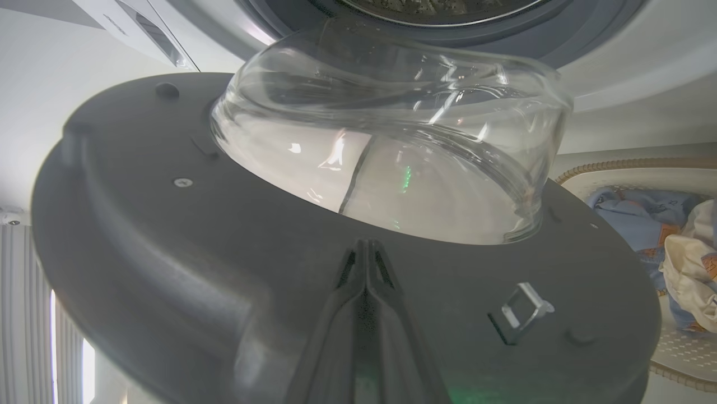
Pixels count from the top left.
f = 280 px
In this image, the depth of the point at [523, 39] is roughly 317mm.
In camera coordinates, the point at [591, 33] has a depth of 251mm.
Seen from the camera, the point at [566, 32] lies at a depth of 278mm.
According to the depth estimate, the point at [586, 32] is 256mm from the camera.
